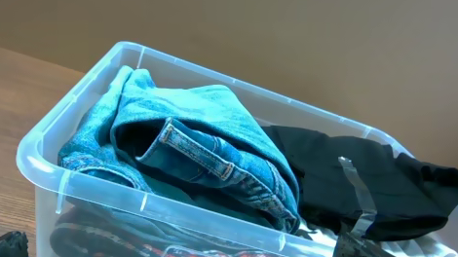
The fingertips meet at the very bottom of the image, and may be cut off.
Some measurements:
How far to the side of the end effector does the black garment @ (377,184) lie? 18.4cm right or so.
How far do I shift left or right to line up with the container @ (42,155)? 8.0cm left, roughly.
Along the line the hand is pointing, how far ahead of the fingertips does the container @ (42,155) lie? Around 8.6cm forward.
